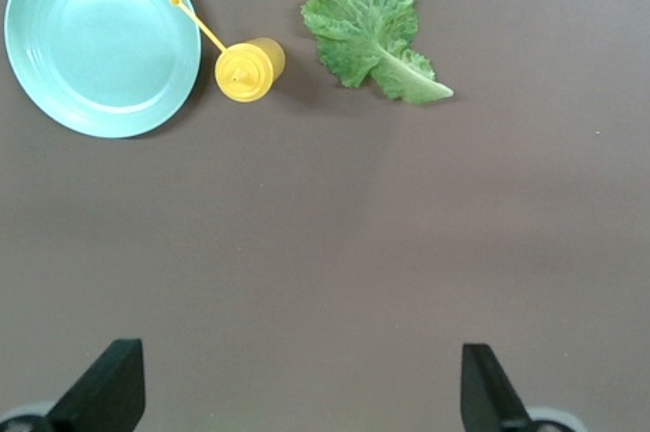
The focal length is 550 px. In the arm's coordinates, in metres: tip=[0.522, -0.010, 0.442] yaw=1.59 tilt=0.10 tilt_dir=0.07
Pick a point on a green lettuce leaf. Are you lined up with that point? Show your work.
Green lettuce leaf: pixel (360, 16)
Spot straight below the gripper: (327, 126)
Gap right in the picture ~ 0.036 m
Gap up in the picture ~ 0.116 m
Picture right, in the arm's axes = (cos(yaw), sin(yaw)) = (cos(1.59), sin(1.59)) = (-0.019, 1.000)
Picture up, in the arm's axes = (-sin(yaw), cos(yaw)) = (-1.000, -0.019)
Move = gap right * picture right + gap up * picture up = 0.036 * (-0.019, 1.000) + 0.116 * (-1.000, -0.019) = (-0.117, 0.034) m
Target = tip + move = (0.522, -0.010) + (-0.117, 0.034) = (0.405, 0.024) m
Distance to move = sqrt((-0.117)**2 + 0.034**2) = 0.122 m
Lined up (within 0.02 m)? 0.122 >= 0.02, so no
